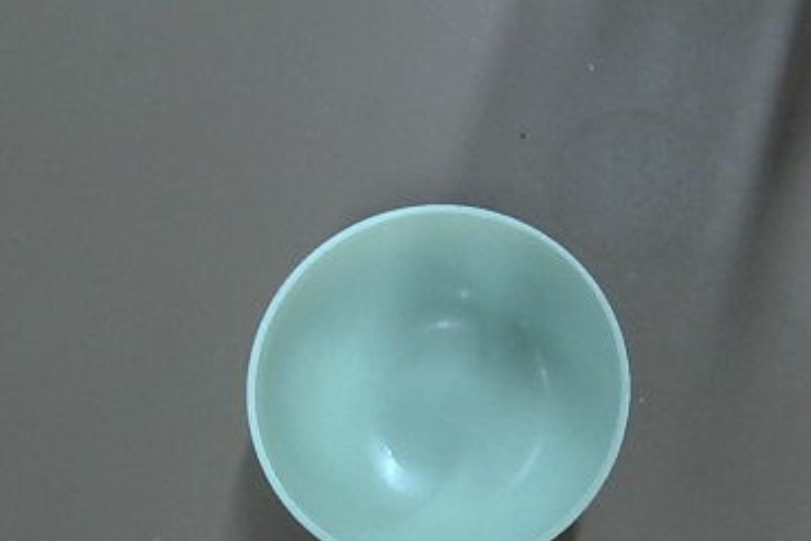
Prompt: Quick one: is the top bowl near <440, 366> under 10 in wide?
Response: Yes.

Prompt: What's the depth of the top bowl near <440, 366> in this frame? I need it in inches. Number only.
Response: 16.3

